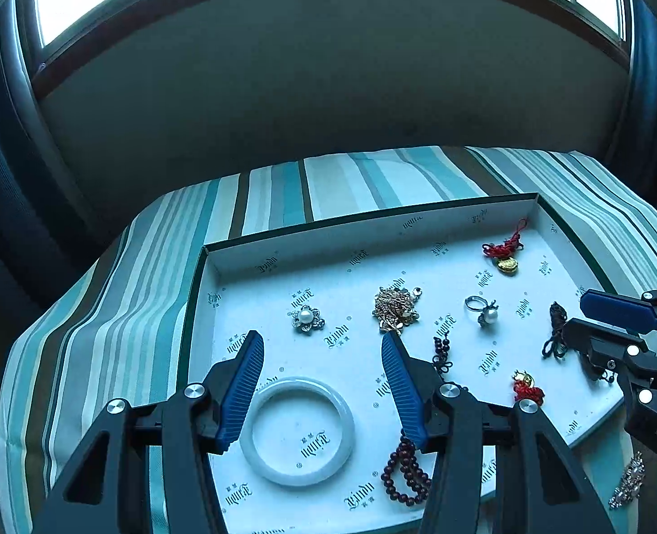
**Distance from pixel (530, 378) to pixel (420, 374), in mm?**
Close to 123 mm.

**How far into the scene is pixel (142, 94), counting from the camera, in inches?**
Close to 16.3 in.

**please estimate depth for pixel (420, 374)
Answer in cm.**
The depth is 8.8 cm.

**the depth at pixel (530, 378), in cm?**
14.0 cm from the camera.

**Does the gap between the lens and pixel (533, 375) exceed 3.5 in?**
yes

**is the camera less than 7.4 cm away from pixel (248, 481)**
no

